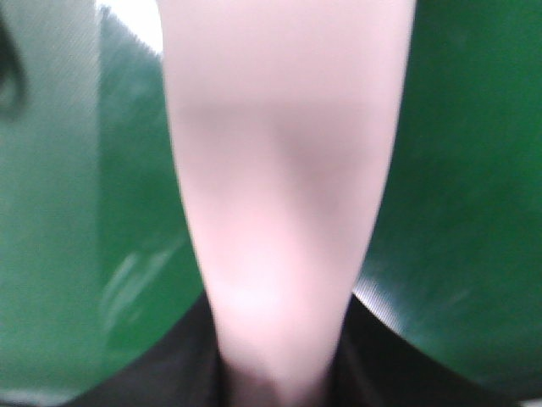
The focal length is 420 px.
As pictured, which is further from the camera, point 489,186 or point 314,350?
point 489,186

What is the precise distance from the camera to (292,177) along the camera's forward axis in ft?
0.240

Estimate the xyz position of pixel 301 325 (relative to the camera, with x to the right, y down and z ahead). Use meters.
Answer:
(0.006, 0.027, 0.084)

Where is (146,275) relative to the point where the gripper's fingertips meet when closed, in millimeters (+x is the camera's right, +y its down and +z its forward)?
(-58, 10, 73)

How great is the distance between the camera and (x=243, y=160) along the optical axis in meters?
0.074

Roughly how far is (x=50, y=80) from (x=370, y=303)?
0.569ft

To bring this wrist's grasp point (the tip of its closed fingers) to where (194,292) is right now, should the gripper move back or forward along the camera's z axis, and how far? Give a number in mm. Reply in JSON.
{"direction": "forward", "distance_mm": 63}

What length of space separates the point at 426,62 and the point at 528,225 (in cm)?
8.6

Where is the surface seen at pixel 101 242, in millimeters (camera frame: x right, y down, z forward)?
(-78, 24, 193)

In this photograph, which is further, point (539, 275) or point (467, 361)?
point (467, 361)

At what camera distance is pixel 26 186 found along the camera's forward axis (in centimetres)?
17.9

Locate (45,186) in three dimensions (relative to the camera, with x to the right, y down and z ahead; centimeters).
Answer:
(-9.7, -0.1, 18.1)

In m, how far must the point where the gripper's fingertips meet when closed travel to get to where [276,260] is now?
0.037

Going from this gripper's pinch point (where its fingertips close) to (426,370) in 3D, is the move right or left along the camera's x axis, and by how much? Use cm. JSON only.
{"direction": "right", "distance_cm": 2.5}

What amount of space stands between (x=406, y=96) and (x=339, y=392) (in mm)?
137

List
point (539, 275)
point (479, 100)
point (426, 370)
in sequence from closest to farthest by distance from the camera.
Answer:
1. point (426, 370)
2. point (479, 100)
3. point (539, 275)

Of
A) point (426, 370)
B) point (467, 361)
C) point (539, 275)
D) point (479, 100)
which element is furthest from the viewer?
point (467, 361)

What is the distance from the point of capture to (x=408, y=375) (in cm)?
6.6

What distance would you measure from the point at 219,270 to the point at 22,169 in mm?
137

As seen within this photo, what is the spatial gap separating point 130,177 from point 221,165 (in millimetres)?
110

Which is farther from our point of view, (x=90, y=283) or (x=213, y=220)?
(x=90, y=283)

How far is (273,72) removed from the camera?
0.068 metres

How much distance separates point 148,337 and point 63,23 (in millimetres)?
143

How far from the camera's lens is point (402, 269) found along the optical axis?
199mm

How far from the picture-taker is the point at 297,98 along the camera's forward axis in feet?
0.228

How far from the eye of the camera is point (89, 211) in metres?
0.187

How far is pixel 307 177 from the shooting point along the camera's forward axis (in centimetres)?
7.4
